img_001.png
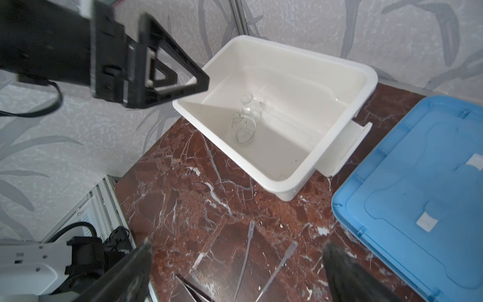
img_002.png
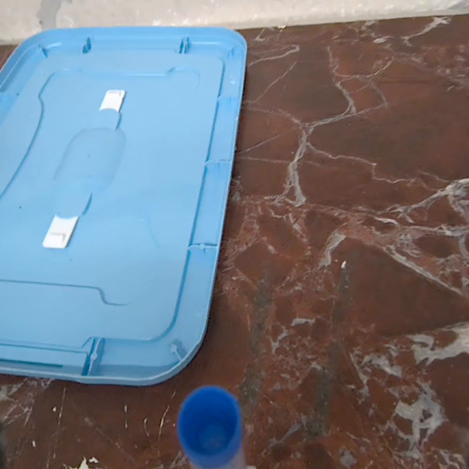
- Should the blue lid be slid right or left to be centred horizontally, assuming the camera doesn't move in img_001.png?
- Left.
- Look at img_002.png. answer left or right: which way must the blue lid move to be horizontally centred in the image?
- Right.
